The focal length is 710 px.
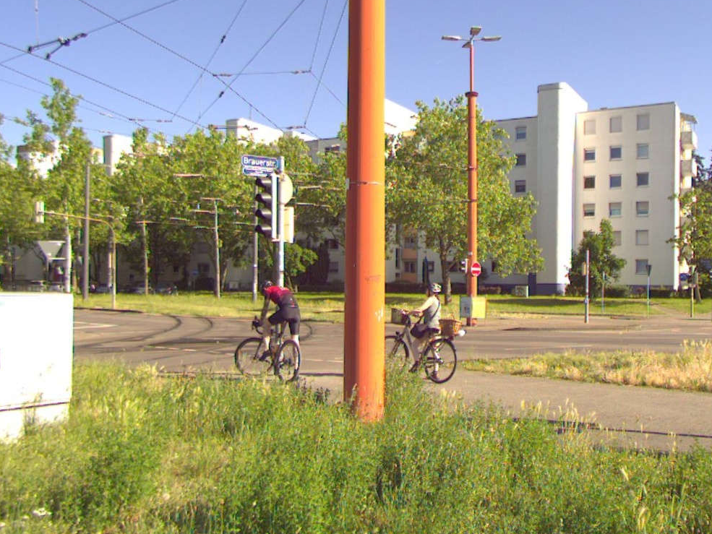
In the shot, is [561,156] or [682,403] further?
[561,156]

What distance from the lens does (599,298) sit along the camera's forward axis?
57662 mm

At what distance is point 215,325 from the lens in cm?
2787

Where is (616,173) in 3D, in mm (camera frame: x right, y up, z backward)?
(26379, 9150, -70400)

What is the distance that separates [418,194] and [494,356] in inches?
1504

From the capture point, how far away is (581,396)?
959 centimetres

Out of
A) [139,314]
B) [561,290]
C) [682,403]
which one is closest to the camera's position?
[682,403]

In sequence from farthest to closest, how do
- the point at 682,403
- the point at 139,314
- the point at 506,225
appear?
the point at 506,225
the point at 139,314
the point at 682,403

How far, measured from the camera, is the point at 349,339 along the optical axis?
7.64m

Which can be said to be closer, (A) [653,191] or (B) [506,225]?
(B) [506,225]

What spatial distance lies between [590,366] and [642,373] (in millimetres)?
994

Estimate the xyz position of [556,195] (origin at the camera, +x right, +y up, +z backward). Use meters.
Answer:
(19.88, 6.79, -69.37)

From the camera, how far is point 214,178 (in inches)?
2165

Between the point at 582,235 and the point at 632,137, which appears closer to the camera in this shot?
the point at 582,235

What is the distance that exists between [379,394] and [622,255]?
222 ft

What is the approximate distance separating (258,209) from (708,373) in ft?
26.1

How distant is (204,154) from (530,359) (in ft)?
154

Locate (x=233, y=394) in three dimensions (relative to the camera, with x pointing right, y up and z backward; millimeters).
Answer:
(-1320, -1344, -7863)

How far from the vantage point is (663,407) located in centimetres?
856

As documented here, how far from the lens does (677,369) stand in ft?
36.6

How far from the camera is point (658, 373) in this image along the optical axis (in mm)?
11309

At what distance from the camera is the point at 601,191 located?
71.0 meters

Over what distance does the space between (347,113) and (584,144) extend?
69.8 meters
